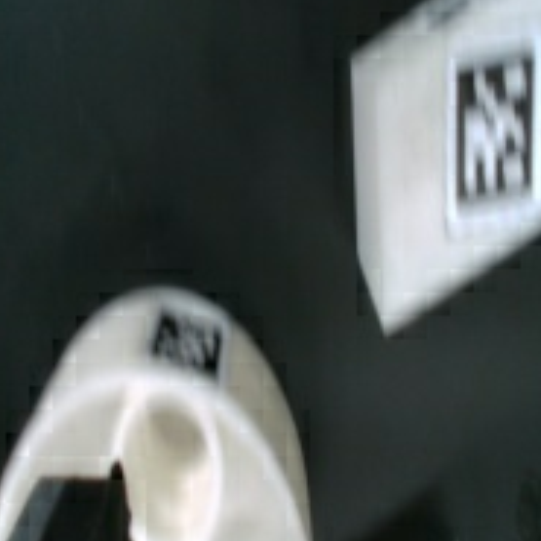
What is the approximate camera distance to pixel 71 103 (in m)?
0.147

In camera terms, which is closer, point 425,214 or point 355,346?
point 425,214

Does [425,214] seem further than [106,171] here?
No

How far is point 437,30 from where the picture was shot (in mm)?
114

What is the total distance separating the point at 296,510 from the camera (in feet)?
0.472

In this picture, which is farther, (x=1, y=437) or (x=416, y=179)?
(x=1, y=437)

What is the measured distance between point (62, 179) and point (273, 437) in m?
0.082

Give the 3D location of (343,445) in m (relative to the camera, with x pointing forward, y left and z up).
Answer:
(0.170, -0.027, -0.036)

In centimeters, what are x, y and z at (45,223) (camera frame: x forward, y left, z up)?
(15.4, 7.3, 0.9)

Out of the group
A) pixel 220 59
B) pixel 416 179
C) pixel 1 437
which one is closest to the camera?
pixel 416 179

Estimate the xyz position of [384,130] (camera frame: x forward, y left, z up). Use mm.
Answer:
(114, -29, 20)

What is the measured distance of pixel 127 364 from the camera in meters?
0.139

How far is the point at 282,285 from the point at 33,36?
8.8 cm

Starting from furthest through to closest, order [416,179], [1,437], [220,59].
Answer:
[1,437], [220,59], [416,179]

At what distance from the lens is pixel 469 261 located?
0.397 feet

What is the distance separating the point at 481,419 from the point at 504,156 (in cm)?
7.3

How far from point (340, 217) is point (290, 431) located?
0.146ft

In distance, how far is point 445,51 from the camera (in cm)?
11.2

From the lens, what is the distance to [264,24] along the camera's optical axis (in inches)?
5.66

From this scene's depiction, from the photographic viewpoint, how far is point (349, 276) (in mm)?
158

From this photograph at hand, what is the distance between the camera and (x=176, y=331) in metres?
0.148

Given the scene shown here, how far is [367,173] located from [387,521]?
0.083 metres

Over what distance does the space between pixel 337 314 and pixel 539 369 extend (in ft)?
0.249
